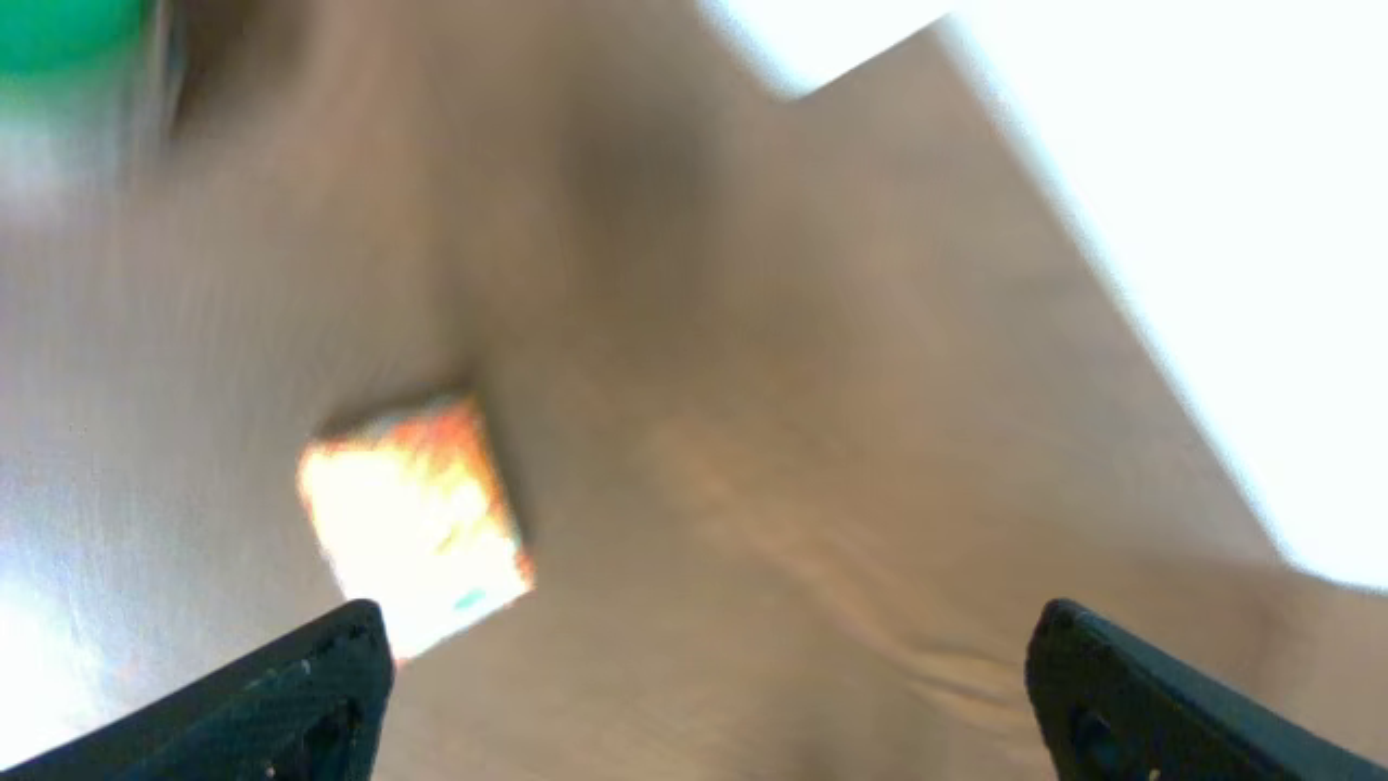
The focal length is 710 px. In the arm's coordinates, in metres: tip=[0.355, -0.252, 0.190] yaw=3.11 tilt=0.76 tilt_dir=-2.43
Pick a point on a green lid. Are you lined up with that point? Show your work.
Green lid: at (70, 44)
Where the gripper would land if lowered straight down: (389, 491)
Offset right in the image ≈ -0.083 m
Offset up in the image ≈ 0.110 m
Image right, in the arm's axes = (cos(yaw), sin(yaw)) = (cos(3.11), sin(3.11)) = (-1.000, 0.032)
Image up, in the arm's axes = (-sin(yaw), cos(yaw)) = (-0.032, -1.000)
Move = offset right × image right + offset up × image up = -0.083 × (-1.000, 0.032) + 0.110 × (-0.032, -1.000) = (0.079, -0.113) m
Goal = tip + move = (0.355, -0.252) + (0.079, -0.113) = (0.434, -0.365) m
Distance to move = √(0.079² + (-0.113)²) = 0.138 m
Lined up (within 0.02 m)? 0.138 ≥ 0.02, so no
